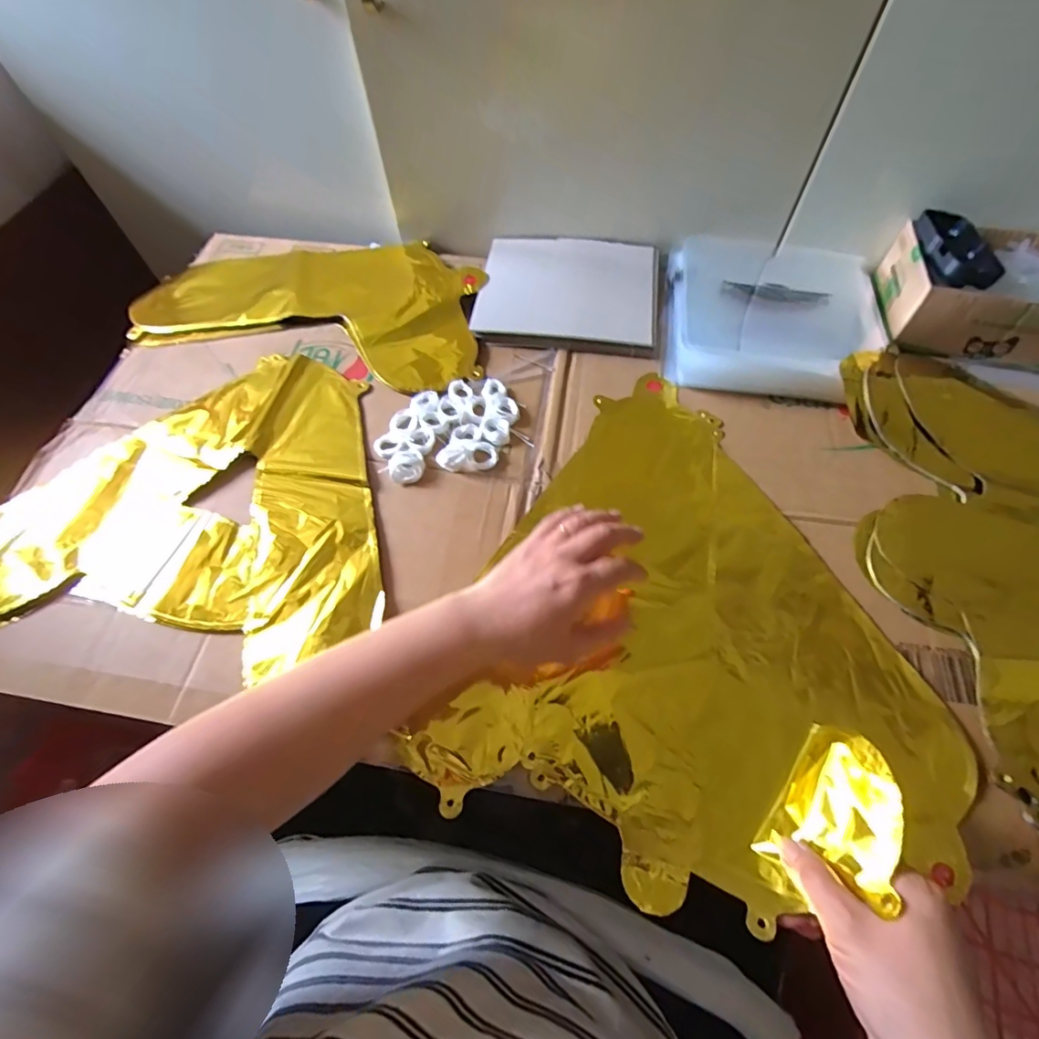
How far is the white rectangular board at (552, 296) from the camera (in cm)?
57.9
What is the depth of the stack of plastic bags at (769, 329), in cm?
56.8
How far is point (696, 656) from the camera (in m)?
0.371
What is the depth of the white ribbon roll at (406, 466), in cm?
47.1
